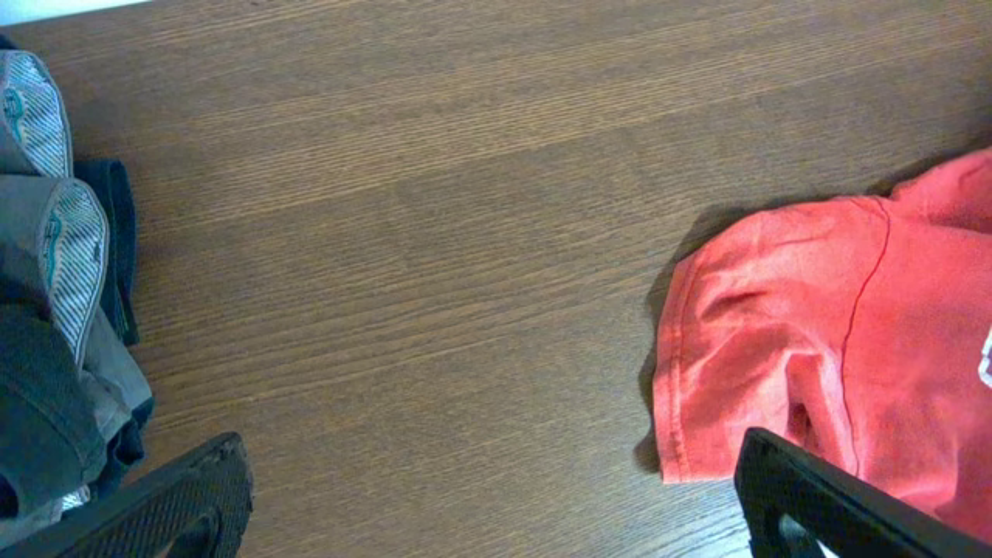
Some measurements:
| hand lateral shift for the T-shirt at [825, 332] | 20 cm right |
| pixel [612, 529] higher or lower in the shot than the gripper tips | lower |
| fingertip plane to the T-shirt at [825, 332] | 18 cm |
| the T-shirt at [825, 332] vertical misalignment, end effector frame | 9 cm down |
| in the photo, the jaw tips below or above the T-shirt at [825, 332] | below |
